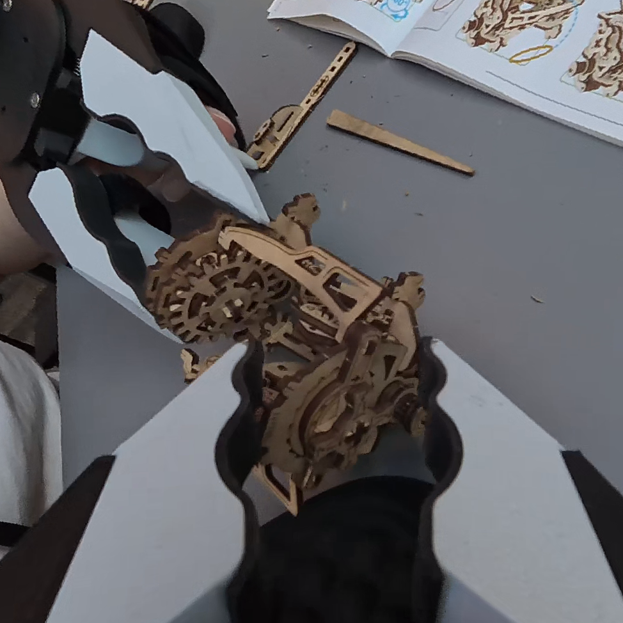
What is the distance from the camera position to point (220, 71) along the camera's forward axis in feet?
1.319

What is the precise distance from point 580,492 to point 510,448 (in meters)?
0.014

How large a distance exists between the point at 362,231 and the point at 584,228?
95mm

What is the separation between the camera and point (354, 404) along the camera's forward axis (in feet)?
0.456

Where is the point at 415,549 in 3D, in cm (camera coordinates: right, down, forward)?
(3.1, 7.0, 13.8)

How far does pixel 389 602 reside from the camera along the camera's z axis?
0.135 meters

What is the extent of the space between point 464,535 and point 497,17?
0.752 feet

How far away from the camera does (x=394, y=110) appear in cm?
26.0

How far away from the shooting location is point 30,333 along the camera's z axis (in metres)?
2.422

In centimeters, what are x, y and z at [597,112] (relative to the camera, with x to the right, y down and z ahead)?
(10.1, -6.7, 18.5)

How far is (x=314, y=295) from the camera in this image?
0.156 meters

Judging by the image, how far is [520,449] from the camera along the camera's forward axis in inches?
3.45

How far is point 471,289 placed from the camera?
0.187 metres

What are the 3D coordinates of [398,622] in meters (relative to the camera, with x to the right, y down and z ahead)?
(0.025, 0.088, 0.131)

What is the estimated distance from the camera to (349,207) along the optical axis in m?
0.249
